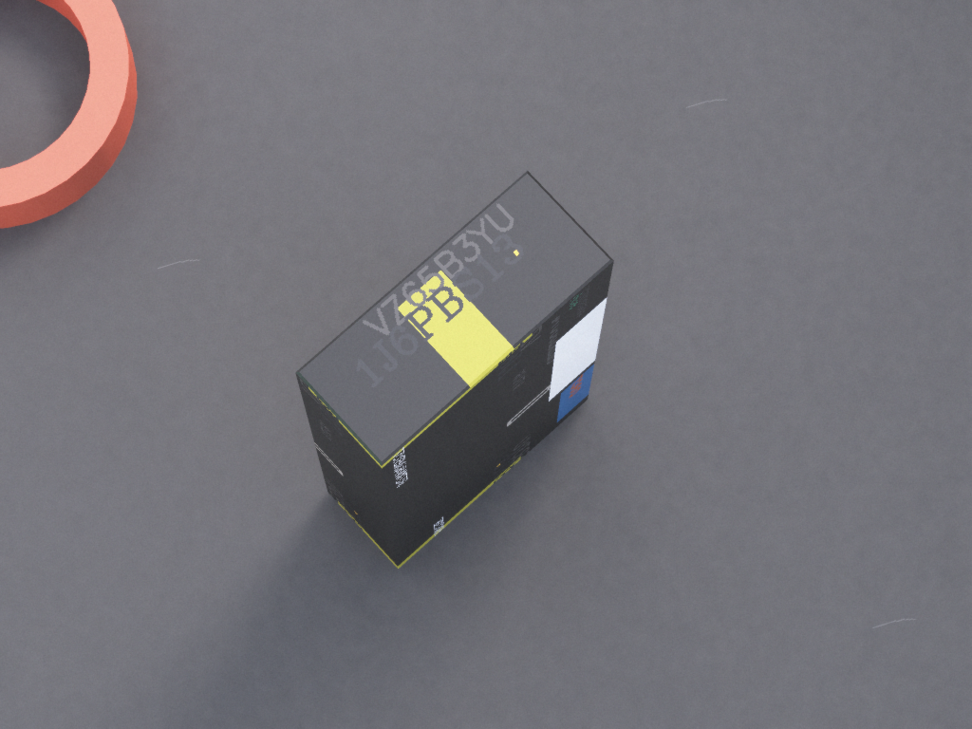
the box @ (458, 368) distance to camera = 74.4 cm
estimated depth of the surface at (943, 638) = 90.3 cm
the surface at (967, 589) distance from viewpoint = 90.7 cm
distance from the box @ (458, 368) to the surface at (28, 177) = 23.9 cm
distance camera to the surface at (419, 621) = 90.4 cm
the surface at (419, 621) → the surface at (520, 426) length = 8.7 cm
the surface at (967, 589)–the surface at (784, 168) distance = 16.4 cm
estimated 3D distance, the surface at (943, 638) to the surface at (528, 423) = 16.5 cm
